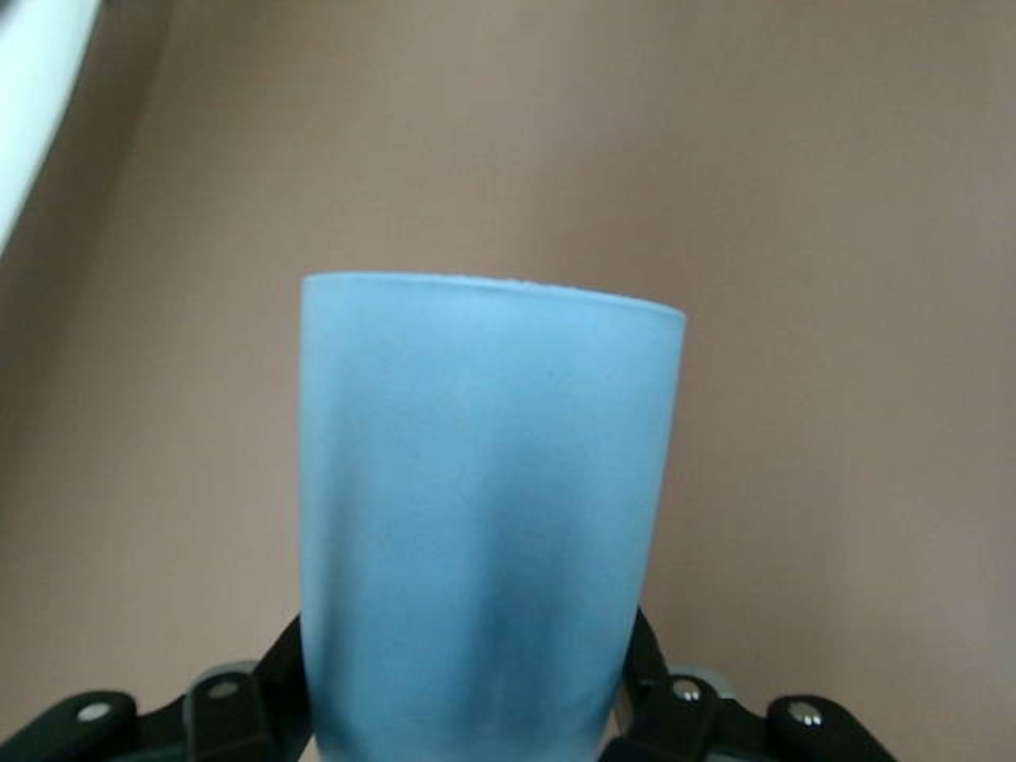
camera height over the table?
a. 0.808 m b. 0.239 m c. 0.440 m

c

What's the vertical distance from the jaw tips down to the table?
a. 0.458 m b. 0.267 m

b

